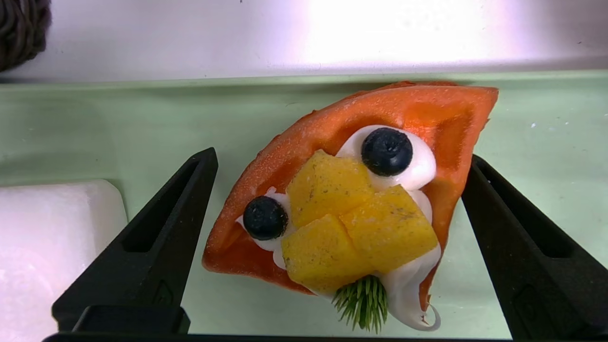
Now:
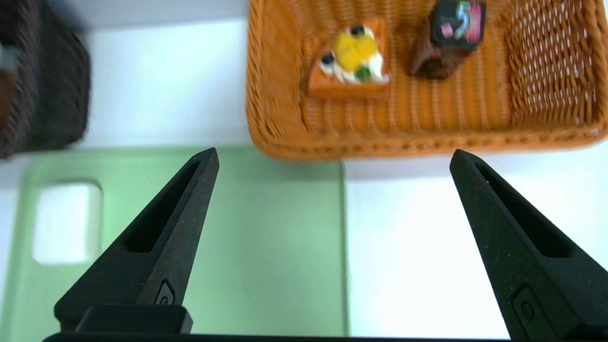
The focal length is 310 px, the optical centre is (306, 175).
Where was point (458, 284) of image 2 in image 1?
out of view
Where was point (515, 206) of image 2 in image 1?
on the gripper
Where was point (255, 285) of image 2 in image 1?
out of view
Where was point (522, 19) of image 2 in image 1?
out of view
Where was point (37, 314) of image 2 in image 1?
out of view
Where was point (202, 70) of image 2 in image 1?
out of view
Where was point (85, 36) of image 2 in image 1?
out of view
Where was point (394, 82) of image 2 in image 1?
out of view
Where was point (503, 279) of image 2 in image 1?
on the gripper
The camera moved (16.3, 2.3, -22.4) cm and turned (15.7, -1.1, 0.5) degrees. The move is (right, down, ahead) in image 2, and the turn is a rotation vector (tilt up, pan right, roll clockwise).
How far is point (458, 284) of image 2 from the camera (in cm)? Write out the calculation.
Match in image 1: out of view, so can't triangulate
Depth by eye ~ 31.3 cm
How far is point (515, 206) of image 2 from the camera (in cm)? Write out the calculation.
Match in image 1: it moves with the camera, so can't triangulate
Depth by eye ~ 9.6 cm
